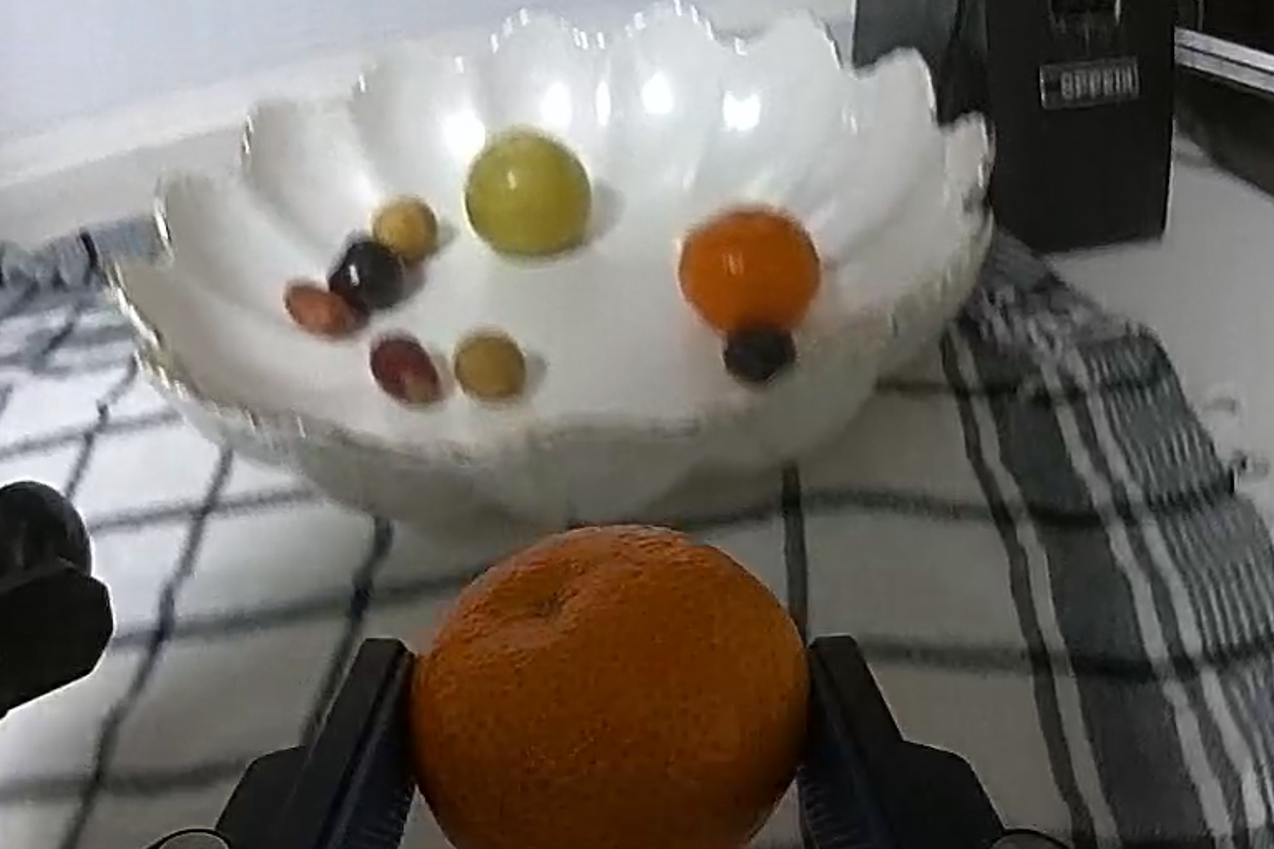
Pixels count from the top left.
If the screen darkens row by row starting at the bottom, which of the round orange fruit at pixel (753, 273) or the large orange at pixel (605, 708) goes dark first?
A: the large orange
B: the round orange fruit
A: the large orange
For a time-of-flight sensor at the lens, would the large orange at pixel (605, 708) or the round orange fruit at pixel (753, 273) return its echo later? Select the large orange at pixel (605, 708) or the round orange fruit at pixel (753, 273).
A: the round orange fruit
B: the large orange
A: the round orange fruit
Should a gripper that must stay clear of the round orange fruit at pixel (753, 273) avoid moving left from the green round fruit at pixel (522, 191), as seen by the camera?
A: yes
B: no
B: no
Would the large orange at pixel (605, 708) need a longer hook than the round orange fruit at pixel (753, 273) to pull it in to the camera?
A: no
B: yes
A: no
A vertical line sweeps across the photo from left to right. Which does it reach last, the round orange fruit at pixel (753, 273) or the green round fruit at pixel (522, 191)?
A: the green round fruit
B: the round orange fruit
B: the round orange fruit
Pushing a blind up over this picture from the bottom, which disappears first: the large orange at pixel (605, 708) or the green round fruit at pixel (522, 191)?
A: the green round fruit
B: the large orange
B: the large orange
